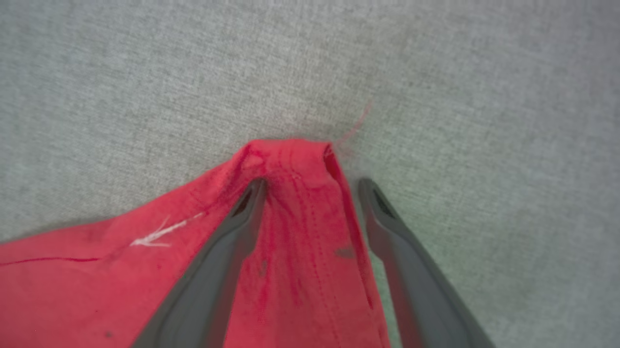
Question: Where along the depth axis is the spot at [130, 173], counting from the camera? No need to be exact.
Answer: 4 inches

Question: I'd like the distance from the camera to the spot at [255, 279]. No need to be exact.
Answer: 4 inches

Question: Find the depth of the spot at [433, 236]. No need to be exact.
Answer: 4 inches

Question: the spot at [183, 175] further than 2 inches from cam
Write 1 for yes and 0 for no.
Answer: 1

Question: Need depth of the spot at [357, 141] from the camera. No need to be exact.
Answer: 4 inches

